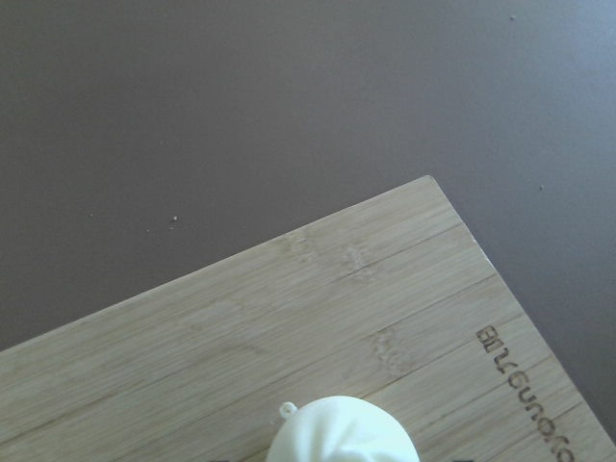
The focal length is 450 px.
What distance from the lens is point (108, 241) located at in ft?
0.780

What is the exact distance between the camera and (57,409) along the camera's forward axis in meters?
0.190

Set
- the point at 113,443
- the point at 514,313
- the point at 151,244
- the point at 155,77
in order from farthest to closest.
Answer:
the point at 155,77 → the point at 151,244 → the point at 514,313 → the point at 113,443

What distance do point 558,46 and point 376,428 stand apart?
296 mm

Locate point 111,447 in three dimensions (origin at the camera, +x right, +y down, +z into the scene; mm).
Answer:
(-82, 89, 185)

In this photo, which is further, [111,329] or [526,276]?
[526,276]

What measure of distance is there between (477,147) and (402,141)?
0.047 meters

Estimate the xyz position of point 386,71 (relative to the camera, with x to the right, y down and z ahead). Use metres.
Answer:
(0.052, -0.108, 0.297)

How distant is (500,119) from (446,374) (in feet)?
0.561

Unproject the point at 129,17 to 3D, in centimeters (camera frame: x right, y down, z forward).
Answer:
(-12.2, -14.7, 30.4)

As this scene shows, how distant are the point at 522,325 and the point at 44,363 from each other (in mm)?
221

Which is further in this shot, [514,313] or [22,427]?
[514,313]

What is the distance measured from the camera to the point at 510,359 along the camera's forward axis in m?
0.208

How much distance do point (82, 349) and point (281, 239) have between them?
105 mm

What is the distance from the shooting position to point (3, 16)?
0.980ft

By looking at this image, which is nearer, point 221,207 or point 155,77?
point 221,207

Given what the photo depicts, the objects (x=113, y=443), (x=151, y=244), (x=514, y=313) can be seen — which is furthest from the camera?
(x=151, y=244)

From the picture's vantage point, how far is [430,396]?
0.200 metres

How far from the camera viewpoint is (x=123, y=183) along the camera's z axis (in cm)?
25.2

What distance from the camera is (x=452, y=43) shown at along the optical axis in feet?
1.023

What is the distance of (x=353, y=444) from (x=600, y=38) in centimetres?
33.3

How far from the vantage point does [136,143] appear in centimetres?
26.4

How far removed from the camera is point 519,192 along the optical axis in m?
0.265
